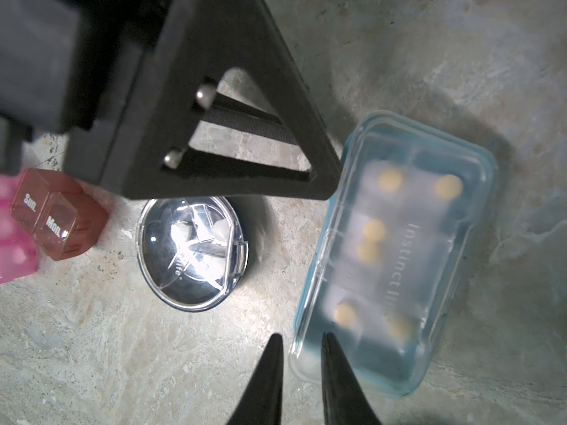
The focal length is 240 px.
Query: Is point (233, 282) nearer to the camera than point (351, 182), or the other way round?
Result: Point (351, 182)
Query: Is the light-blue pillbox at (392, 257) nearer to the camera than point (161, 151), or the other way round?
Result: Point (161, 151)
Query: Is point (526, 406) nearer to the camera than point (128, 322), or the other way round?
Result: Point (526, 406)
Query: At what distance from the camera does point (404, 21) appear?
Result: 126 mm
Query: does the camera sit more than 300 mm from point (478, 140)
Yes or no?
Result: No
